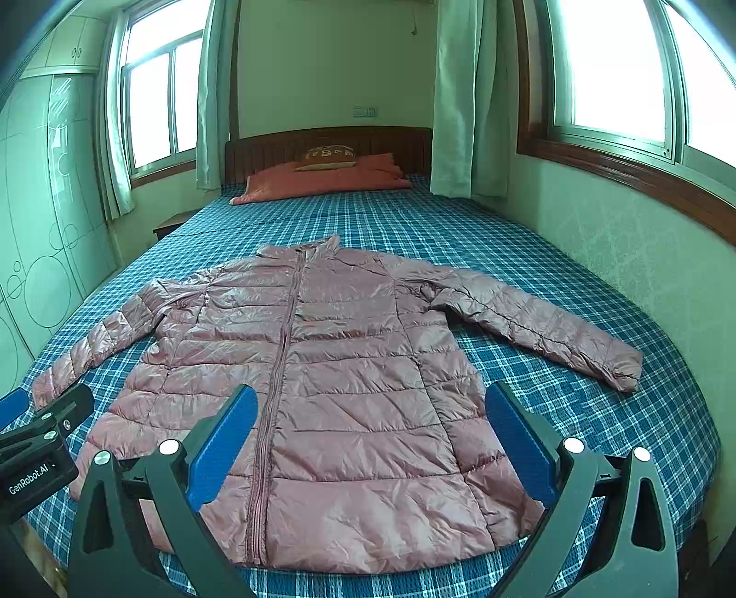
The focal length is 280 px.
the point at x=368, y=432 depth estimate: 27.0cm
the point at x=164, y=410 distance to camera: 27.3cm
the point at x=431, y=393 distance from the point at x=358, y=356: 10.7cm
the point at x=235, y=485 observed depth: 19.7cm
